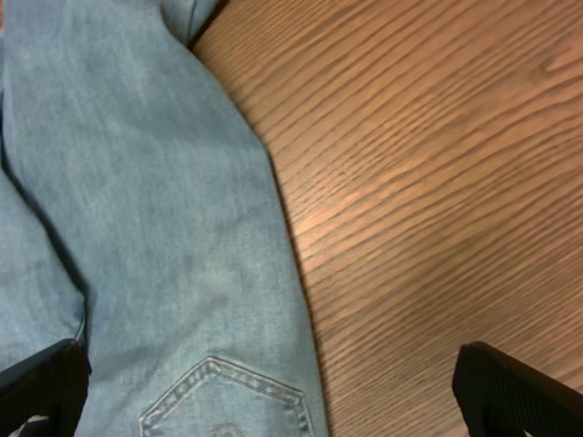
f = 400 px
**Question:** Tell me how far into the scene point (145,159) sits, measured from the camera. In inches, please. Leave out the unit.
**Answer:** 12.0

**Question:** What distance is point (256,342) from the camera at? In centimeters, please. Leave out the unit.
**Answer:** 28.6

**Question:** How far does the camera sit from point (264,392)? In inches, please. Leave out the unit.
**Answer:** 11.1

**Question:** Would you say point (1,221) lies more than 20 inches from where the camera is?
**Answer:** no

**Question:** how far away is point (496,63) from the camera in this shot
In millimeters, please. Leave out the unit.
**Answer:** 277

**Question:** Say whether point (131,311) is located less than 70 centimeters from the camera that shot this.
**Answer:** yes

